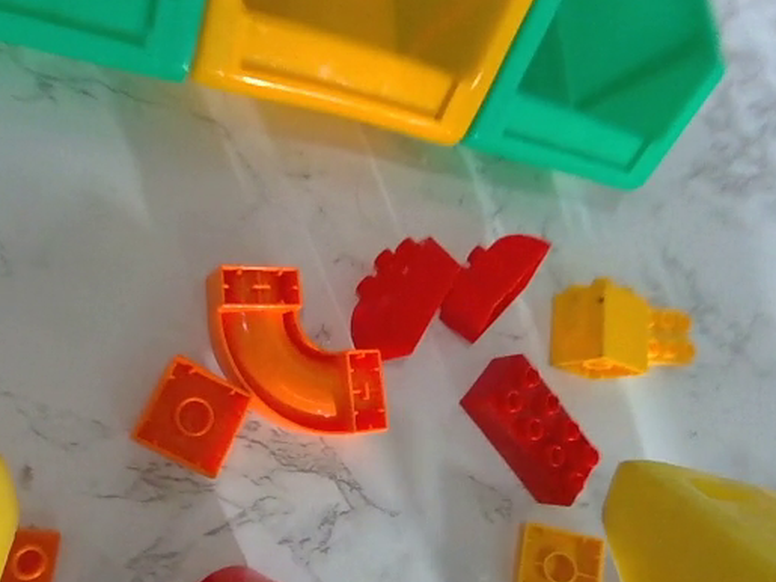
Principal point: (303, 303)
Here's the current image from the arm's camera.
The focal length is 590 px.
**Question:** What translation vector, in inches, points from the camera to the orange arch? Axes: x forward, y left, z up.
**Answer:** 8.8, 0.3, -0.7

**Question:** Could you work out the 3D offset from the gripper's fingertips to the orange square? Three numbers please, in inches, along the camera axes: x forward, y left, z up.
**Answer:** 4.1, 1.6, -0.3

